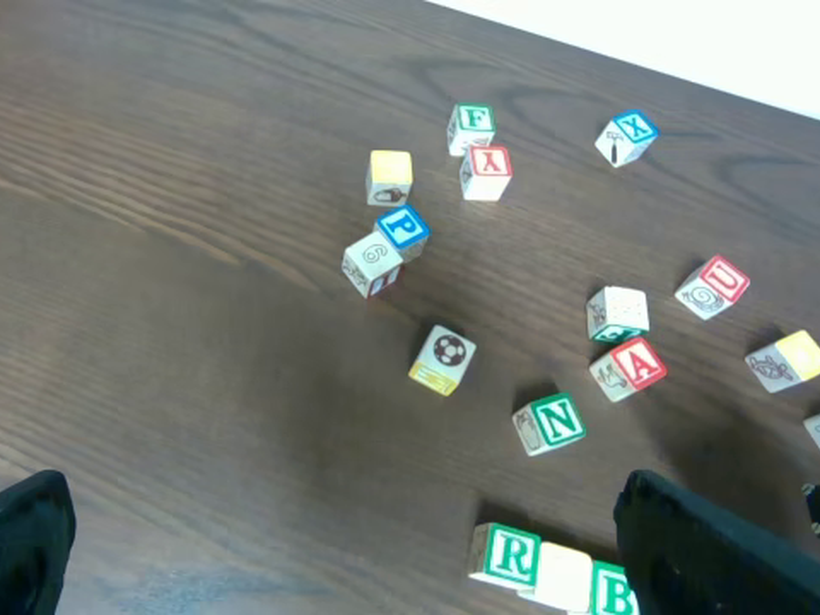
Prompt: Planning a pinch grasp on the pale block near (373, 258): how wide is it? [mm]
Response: 38 mm

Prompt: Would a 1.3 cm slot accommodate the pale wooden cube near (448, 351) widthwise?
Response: nope

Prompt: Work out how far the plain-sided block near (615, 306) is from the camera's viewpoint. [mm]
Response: 383 mm

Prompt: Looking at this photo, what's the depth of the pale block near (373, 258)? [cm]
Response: 38.1 cm

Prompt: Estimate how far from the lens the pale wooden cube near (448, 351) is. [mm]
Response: 356 mm

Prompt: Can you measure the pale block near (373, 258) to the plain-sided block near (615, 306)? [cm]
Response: 17.1 cm

